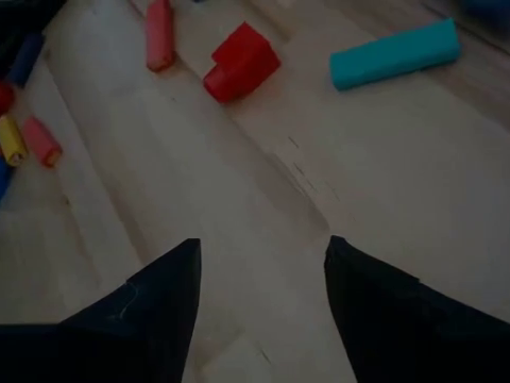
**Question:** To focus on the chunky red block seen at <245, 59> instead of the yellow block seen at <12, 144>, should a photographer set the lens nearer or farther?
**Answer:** Nearer.

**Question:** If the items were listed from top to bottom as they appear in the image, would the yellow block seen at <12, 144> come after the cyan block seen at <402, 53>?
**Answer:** Yes.

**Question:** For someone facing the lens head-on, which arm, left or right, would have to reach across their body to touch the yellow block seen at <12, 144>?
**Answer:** Left.

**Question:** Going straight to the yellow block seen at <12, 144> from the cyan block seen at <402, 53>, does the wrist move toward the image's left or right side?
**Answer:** Left.

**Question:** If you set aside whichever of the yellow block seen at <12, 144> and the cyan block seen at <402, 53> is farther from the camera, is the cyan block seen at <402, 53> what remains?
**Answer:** Yes.

